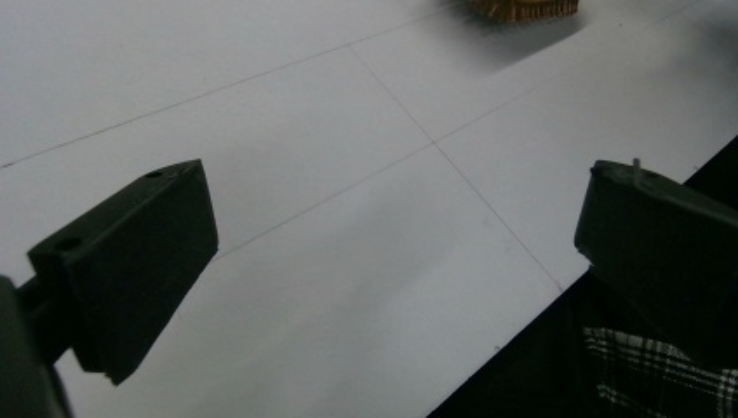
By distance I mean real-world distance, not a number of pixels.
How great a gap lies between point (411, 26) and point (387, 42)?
28mm

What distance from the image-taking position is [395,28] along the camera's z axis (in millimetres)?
270

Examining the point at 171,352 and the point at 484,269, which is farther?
the point at 484,269

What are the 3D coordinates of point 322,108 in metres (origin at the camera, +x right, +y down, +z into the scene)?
(-0.028, -0.060, 0.225)

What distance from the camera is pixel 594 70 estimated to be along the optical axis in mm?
285

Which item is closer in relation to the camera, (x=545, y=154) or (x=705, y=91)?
(x=545, y=154)

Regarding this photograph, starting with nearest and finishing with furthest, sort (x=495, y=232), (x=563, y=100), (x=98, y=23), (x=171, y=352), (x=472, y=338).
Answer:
(x=171, y=352), (x=472, y=338), (x=495, y=232), (x=98, y=23), (x=563, y=100)

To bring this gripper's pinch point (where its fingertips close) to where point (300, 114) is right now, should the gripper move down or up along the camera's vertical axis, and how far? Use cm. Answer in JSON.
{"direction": "up", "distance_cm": 5.1}

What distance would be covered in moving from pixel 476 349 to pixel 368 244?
70 millimetres

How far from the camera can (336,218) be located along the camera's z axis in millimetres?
194

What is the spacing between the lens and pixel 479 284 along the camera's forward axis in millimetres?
190

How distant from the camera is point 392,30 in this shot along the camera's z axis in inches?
10.58

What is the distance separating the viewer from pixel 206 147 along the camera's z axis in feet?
0.657

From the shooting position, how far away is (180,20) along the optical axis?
0.788ft

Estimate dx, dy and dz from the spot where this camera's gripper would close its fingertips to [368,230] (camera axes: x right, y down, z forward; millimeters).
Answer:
(-5, 16, 85)

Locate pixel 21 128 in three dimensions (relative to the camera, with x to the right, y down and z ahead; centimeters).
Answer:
(-17.4, -4.1, 18.7)

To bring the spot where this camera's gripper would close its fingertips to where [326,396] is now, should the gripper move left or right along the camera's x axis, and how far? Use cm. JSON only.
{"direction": "left", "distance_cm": 2.2}

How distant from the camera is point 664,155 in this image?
0.836 ft

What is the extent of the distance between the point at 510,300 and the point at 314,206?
110mm

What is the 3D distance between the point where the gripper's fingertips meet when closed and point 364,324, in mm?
86

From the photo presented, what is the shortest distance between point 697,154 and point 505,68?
0.477 feet

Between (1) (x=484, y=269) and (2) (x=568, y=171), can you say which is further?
(2) (x=568, y=171)

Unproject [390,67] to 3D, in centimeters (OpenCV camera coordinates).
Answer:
(1.4, -9.5, 25.1)

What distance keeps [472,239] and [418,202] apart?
0.035 meters

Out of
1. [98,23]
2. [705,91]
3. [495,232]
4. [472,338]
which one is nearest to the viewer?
[472,338]

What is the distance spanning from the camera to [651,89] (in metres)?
0.286

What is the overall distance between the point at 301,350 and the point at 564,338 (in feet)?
0.423
